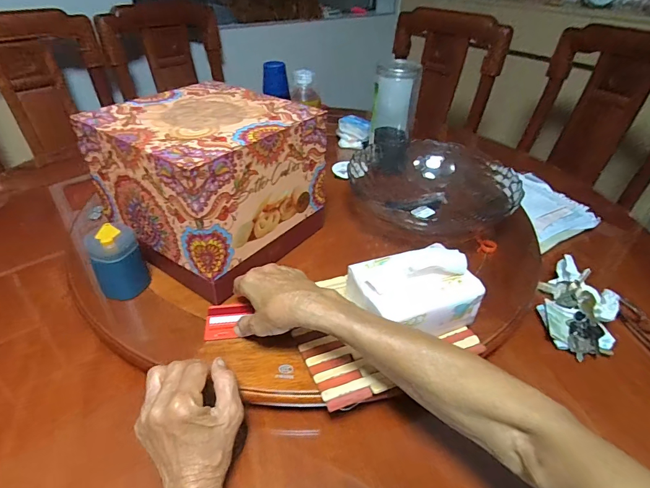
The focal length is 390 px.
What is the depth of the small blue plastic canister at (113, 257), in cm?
48.5
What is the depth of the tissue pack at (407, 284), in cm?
44.4
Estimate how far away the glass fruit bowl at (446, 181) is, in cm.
68.3
